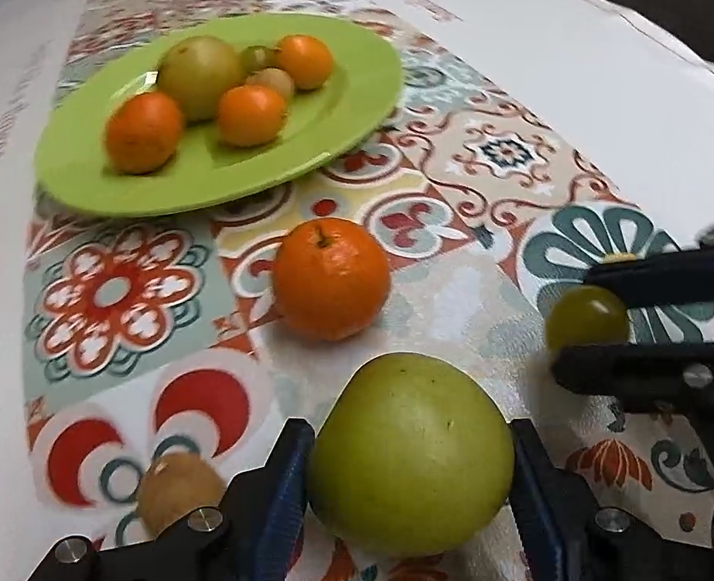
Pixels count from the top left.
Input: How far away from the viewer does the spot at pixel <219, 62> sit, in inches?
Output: 8.7 inches
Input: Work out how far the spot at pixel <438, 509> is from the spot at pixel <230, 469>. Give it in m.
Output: 0.076 metres
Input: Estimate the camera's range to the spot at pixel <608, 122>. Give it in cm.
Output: 25.5 centimetres
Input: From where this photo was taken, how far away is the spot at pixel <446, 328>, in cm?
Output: 16.7 centimetres
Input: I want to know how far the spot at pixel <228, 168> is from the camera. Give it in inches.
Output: 8.1 inches
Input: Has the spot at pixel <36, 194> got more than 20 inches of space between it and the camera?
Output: no
